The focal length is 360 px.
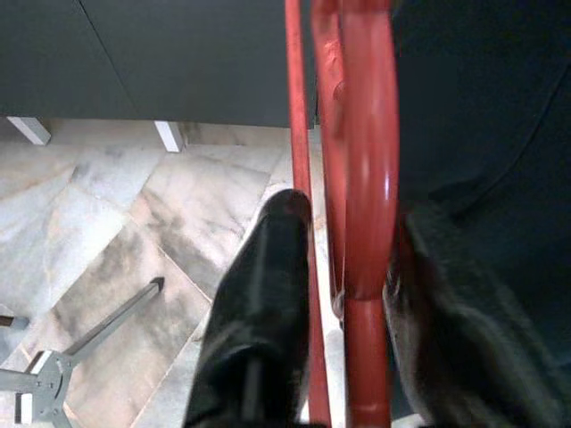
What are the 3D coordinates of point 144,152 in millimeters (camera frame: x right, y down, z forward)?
(-400, -158, 1022)

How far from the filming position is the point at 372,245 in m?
0.065

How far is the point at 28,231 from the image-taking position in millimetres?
923

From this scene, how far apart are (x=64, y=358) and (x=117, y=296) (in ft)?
1.082

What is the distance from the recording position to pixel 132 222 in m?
0.920

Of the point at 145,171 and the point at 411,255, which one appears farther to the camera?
the point at 145,171

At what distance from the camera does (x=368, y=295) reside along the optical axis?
72 millimetres

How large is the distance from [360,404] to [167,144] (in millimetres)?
995

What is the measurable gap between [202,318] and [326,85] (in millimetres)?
757

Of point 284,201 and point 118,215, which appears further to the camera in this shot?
point 118,215

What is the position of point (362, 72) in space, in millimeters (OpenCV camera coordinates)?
(13, -23, 60)

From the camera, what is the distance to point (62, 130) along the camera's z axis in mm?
1075

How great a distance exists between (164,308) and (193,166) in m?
0.385

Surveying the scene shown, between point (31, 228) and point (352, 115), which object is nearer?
point (352, 115)

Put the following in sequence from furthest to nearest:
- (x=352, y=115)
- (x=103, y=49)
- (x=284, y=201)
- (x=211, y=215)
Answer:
(x=211, y=215), (x=103, y=49), (x=284, y=201), (x=352, y=115)

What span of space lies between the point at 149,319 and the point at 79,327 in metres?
0.156

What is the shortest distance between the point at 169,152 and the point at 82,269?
0.377m

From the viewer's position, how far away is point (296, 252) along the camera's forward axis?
7.0 cm

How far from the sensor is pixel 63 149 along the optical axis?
1.042 m

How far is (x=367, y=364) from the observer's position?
0.239ft

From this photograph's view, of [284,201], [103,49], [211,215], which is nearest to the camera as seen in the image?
[284,201]

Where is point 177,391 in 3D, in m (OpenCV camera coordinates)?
(-0.223, 0.374, 0.734)

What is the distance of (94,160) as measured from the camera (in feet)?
3.339
